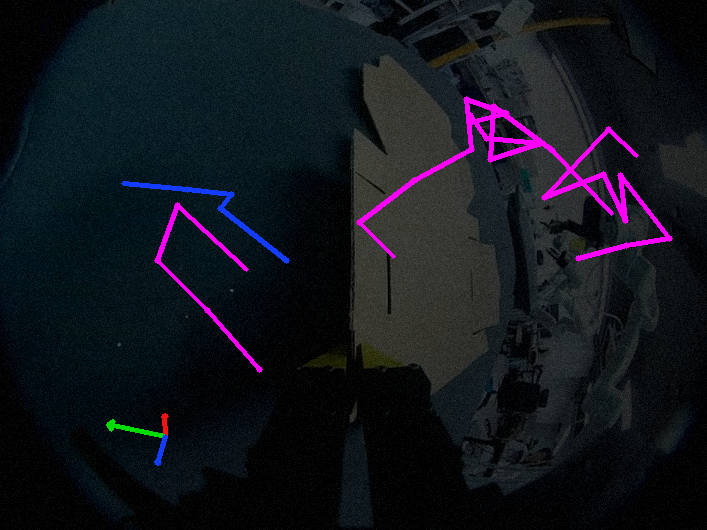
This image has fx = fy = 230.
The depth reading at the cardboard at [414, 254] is 18.9 centimeters.
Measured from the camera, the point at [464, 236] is 28.1 centimeters away.
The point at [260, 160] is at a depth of 11.0 centimeters.
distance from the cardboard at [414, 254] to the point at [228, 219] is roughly 14.3 centimeters
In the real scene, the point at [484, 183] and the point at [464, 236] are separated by 28.0 centimeters, point to point.
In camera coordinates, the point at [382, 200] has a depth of 16.9 centimeters.
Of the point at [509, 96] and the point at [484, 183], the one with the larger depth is the point at [509, 96].
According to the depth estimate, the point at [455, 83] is 265.0 centimeters from the camera.
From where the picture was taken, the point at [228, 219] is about 9.6 centimeters away.
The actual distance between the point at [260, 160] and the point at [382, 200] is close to 9.3 centimeters.
